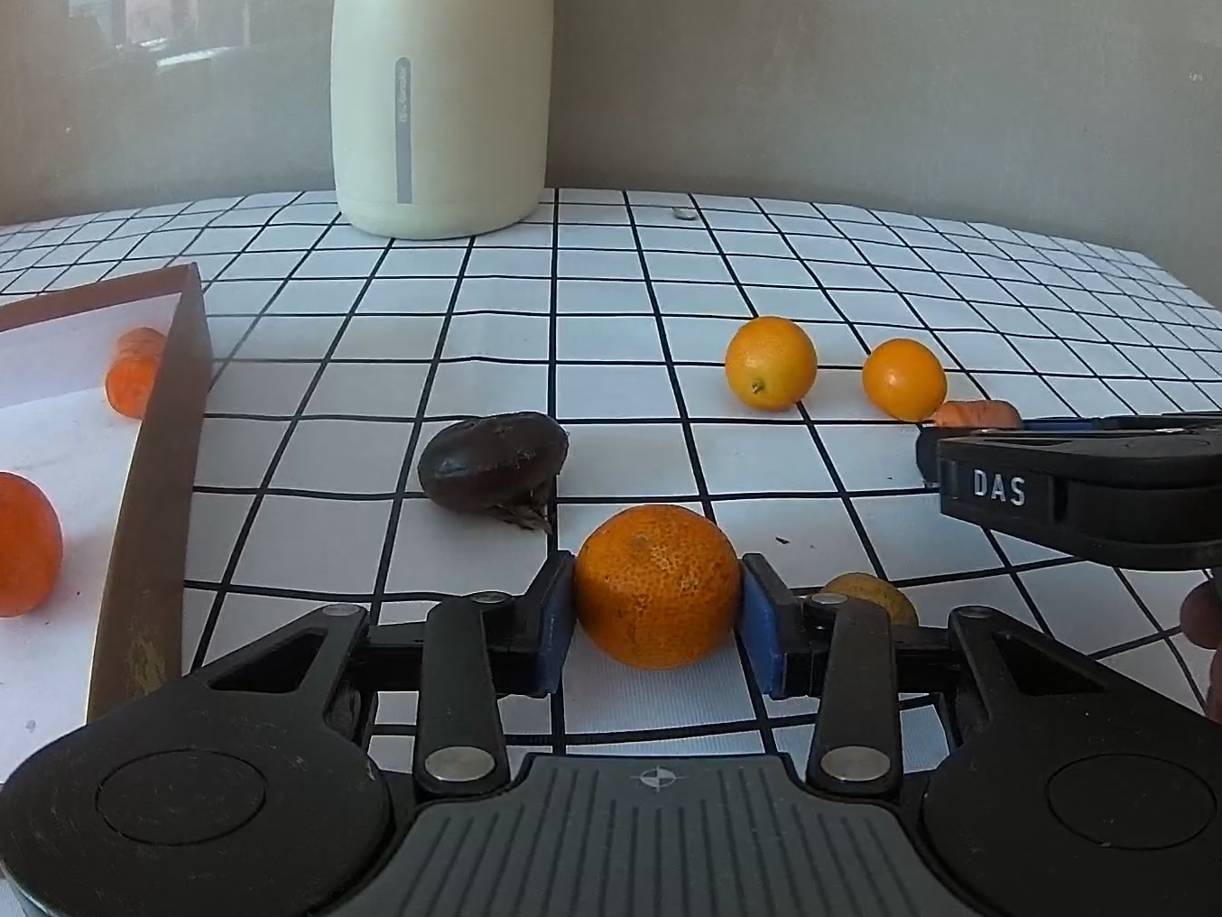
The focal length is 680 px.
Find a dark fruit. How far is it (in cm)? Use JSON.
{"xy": [495, 466], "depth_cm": 17.8}
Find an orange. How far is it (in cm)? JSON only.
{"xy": [656, 575], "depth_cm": 13.5}
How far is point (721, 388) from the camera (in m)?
0.262
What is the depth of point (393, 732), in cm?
12.8
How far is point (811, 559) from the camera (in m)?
0.191
